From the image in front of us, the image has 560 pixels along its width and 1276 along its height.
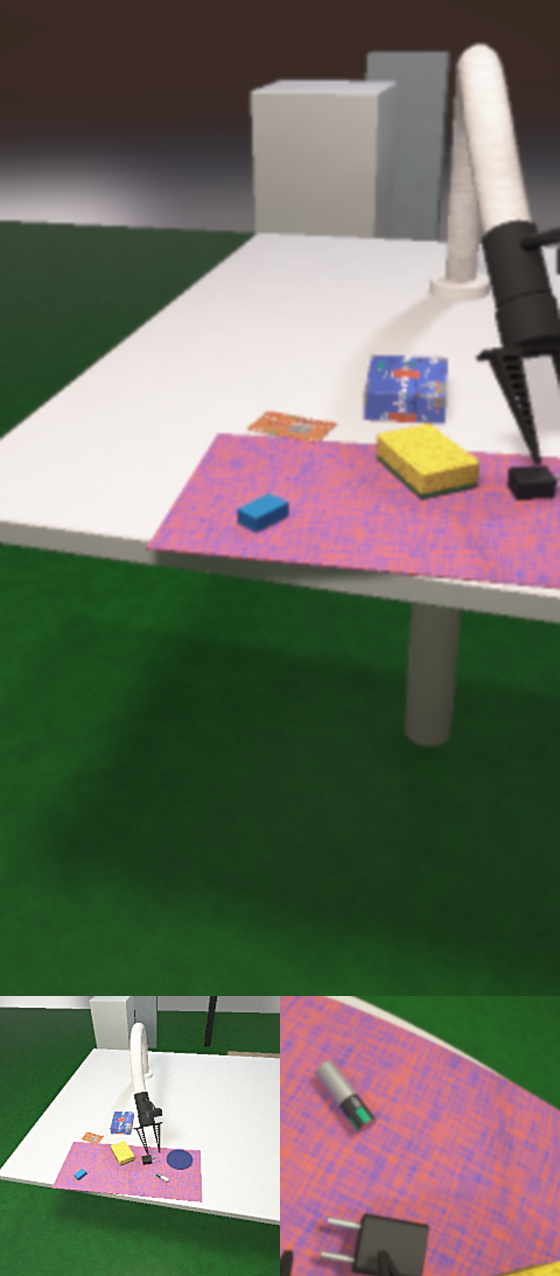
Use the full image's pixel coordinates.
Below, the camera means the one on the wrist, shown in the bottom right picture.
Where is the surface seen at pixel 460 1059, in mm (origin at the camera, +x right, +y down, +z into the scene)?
(32, -58, 261)

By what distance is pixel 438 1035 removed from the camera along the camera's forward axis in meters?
1.455

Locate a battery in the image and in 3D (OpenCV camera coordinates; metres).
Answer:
(344, 1097), at (-0.046, -0.024, 0.207)

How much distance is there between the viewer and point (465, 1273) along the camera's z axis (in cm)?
19.9

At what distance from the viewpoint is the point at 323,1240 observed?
0.601 feet

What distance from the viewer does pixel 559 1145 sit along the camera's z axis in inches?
10.11

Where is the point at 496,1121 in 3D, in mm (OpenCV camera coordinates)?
(56, -11, 248)

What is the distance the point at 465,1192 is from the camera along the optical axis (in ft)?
0.720

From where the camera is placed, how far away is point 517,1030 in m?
1.616

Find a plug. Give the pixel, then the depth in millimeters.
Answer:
(389, 1237), 174 millimeters

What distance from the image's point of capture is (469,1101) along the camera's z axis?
0.248m

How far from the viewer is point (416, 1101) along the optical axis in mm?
235
